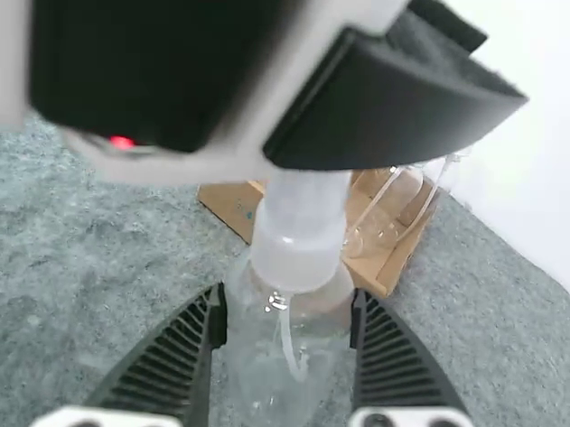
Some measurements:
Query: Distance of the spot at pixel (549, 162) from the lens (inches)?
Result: 16.2 inches
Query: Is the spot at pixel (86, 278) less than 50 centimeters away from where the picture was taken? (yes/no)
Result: Yes
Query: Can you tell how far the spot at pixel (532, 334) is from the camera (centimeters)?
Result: 38.5 centimeters
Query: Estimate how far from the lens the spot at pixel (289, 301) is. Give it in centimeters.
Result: 11.6 centimeters
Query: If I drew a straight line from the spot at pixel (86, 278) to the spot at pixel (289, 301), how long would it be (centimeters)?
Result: 18.4 centimeters
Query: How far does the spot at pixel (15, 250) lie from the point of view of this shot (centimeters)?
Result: 24.6 centimeters
